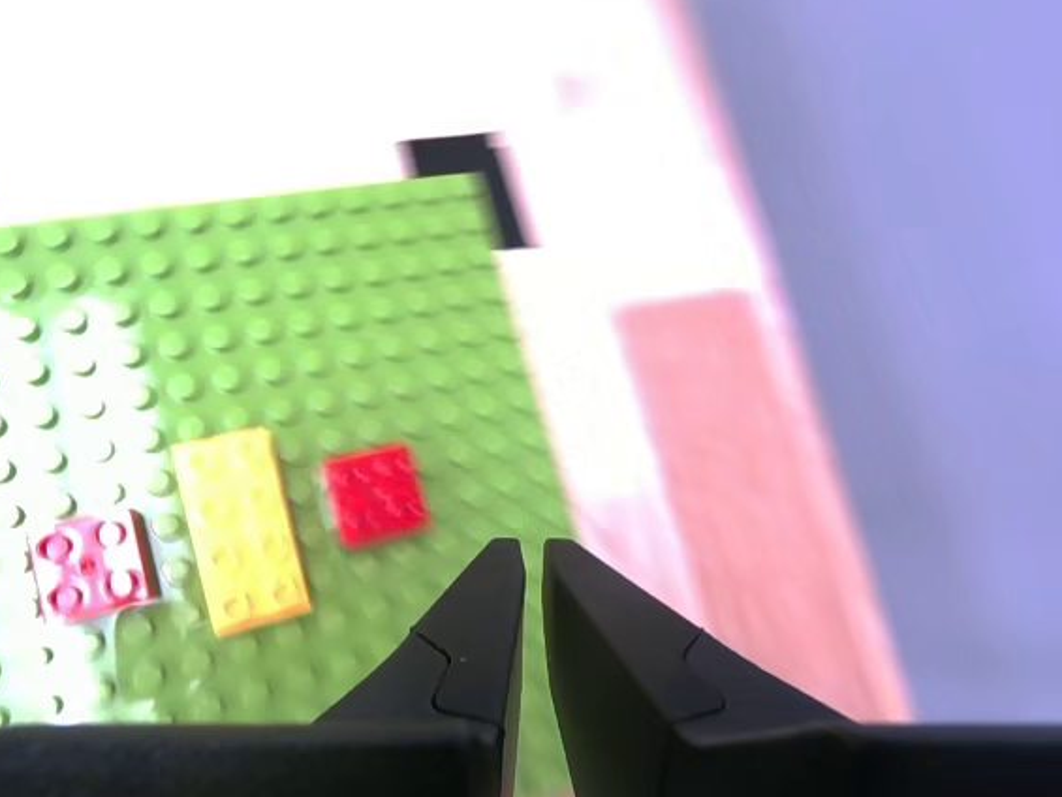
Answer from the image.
Reply with right or left: which side of the baseplate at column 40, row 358 is the yellow brick at column 228, row 476 on in the image?
Answer:
right
Is the yellow brick at column 228, row 476 over 8 cm across?
Answer:
No.
